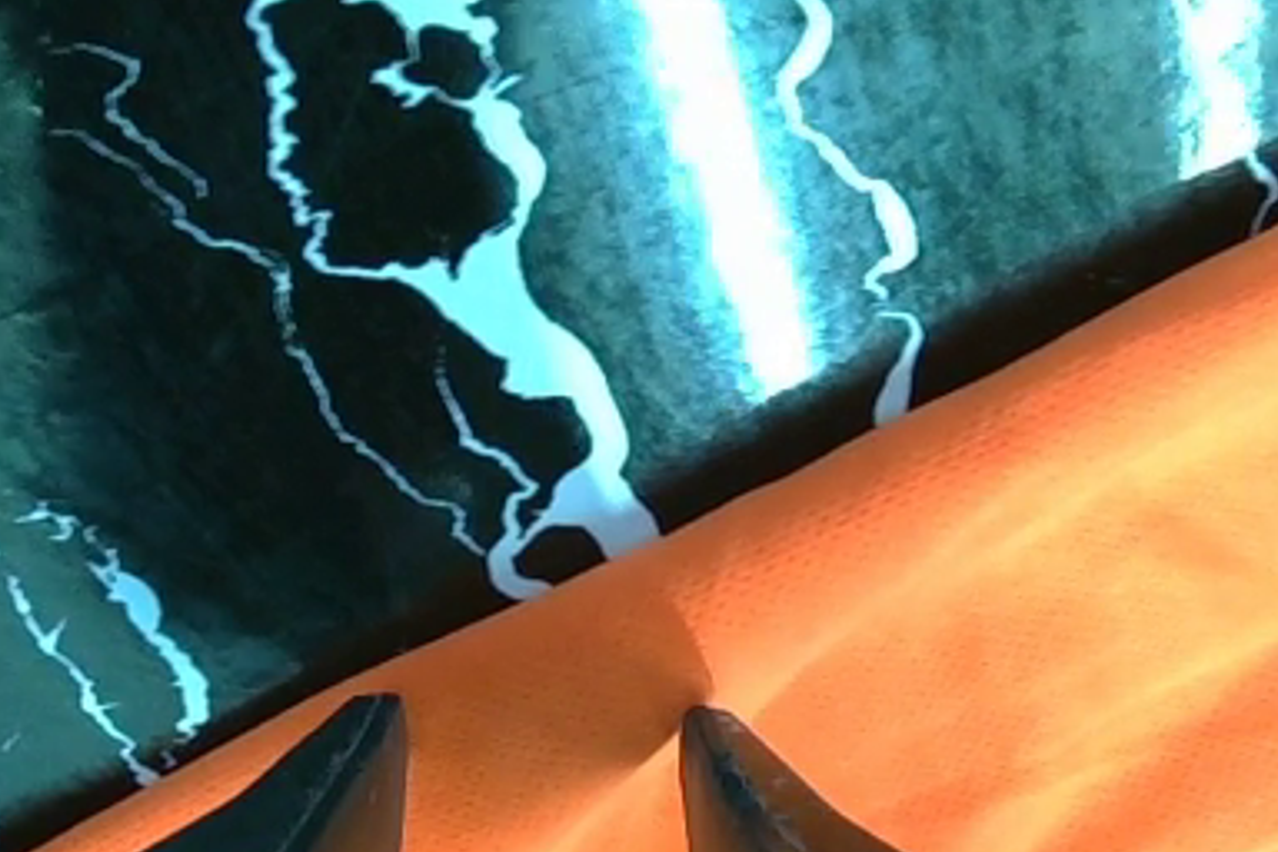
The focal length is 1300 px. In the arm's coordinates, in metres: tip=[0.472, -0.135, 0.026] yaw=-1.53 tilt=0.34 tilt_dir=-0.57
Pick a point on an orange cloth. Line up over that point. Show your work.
Orange cloth: pixel (1199, 634)
Going straight down, the gripper lands at: (535, 712)
Offset right in the image ≈ 0.085 m
Offset up in the image ≈ 0.002 m
Image right, in the arm's axes = (cos(yaw), sin(yaw)) = (cos(-1.53), sin(-1.53)) = (0.041, -0.999)
Image up, in the arm's axes = (-sin(yaw), cos(yaw)) = (0.999, 0.041)
Move = offset right · image right + offset up · image up = 0.085 · (0.041, -0.999) + 0.002 · (0.999, 0.041) = (0.005, -0.085) m
Goal = tip + move = (0.472, -0.135) + (0.005, -0.085) = (0.477, -0.220) m
Length of the move = √(0.005² + (-0.085)²) = 0.085 m
Lined up to begin with (within 0.02 m)? 0.085 ≥ 0.02, so no
